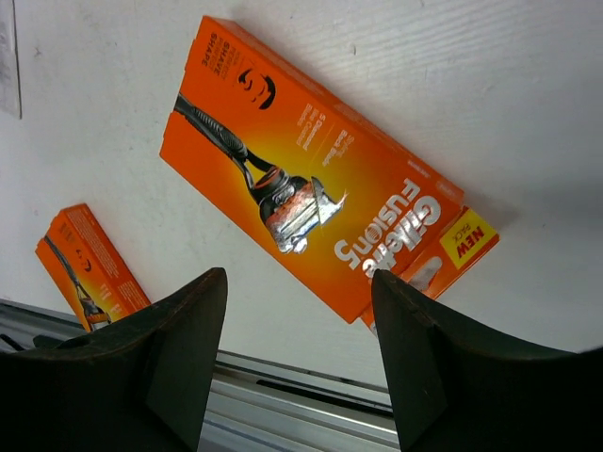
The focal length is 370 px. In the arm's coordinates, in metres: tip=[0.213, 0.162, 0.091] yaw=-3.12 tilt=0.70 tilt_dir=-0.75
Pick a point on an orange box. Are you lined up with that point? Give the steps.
Orange box: at (90, 275)
Going straight down, the gripper lands at: (357, 217)
Offset right in the picture ≈ -0.271 m
Offset up in the picture ≈ -0.115 m
Picture right, in the arm's axes = (cos(yaw), sin(yaw)) = (cos(-3.12), sin(-3.12)) = (-1.000, -0.022)
Picture up, in the arm's axes = (-sin(yaw), cos(yaw)) = (0.022, -1.000)
Move = offset right × picture right + offset up × picture up = -0.271 × (-1.000, -0.022) + (-0.115) × (0.022, -1.000) = (0.268, 0.121) m
Target = tip + move = (0.213, 0.162) + (0.268, 0.121) = (0.481, 0.283) m
Distance to move = √(0.268² + 0.121²) = 0.294 m
Lined up (within 0.02 m)? 0.294 ≥ 0.02, so no
